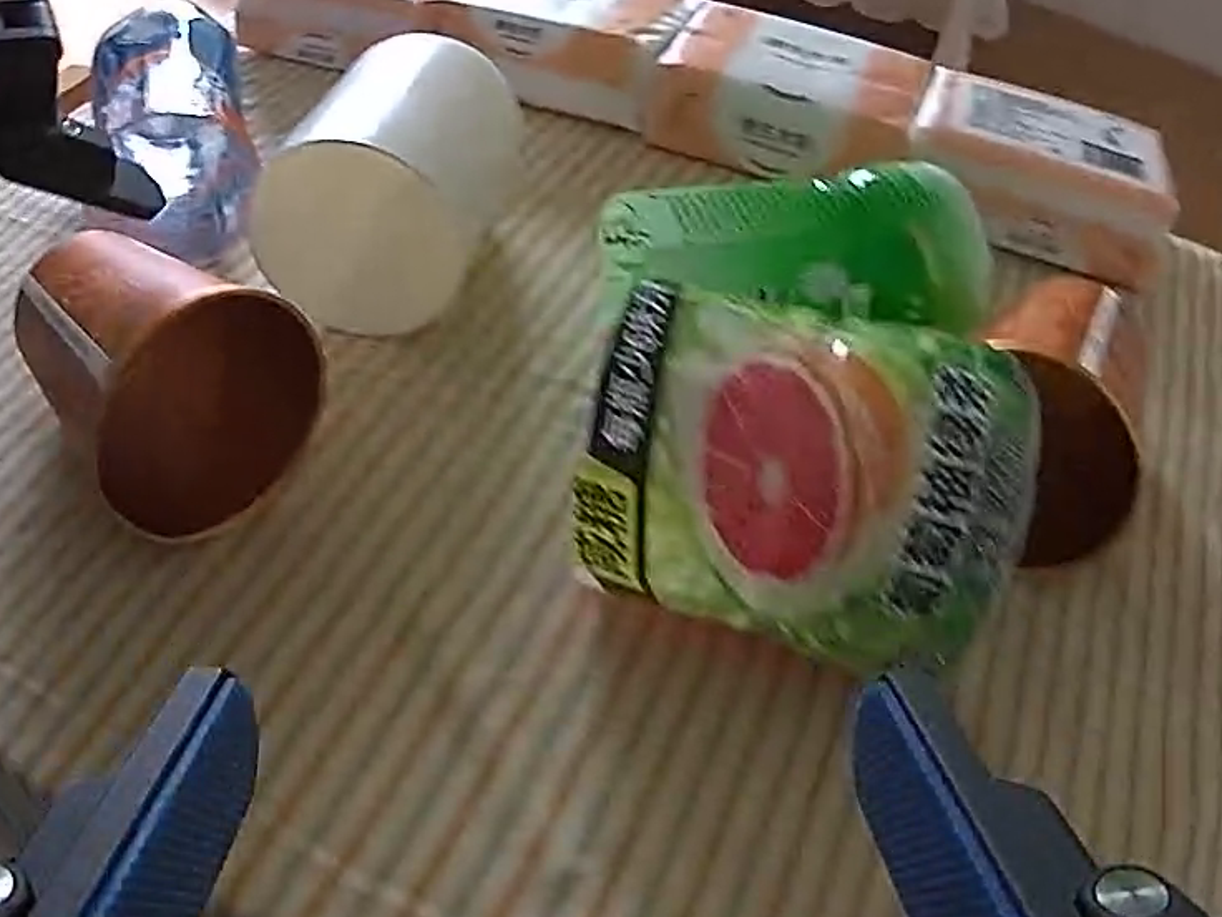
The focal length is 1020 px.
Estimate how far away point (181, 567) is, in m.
0.267
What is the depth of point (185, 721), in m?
0.102
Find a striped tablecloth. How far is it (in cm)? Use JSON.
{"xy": [480, 760], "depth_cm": 23.4}
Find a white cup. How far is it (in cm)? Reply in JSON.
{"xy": [389, 195], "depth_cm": 29.9}
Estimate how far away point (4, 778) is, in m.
0.222
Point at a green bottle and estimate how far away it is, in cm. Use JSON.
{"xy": [811, 236], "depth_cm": 29.8}
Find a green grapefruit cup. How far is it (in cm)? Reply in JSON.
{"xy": [802, 477], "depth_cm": 20.9}
